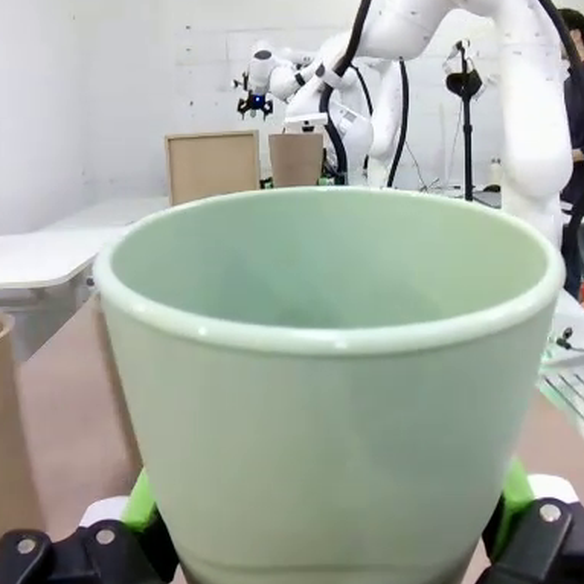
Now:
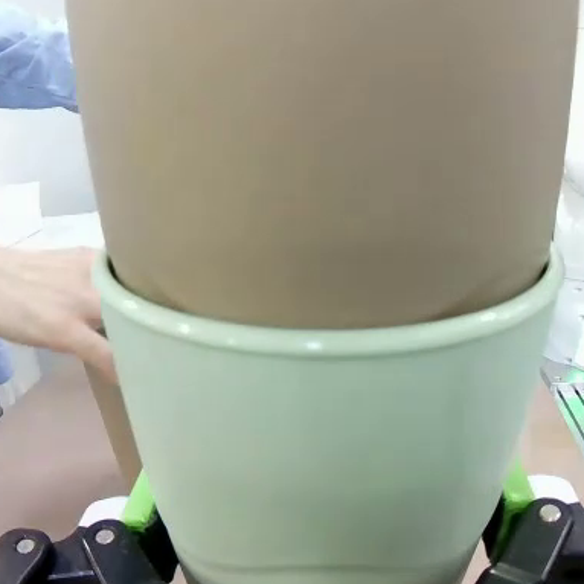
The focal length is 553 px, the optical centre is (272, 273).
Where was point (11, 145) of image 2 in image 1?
out of view
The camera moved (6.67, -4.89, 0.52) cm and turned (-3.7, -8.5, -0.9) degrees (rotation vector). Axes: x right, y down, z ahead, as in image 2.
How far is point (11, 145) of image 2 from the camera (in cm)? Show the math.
In image 1: out of view, so can't triangulate
Depth ≈ 192.8 cm
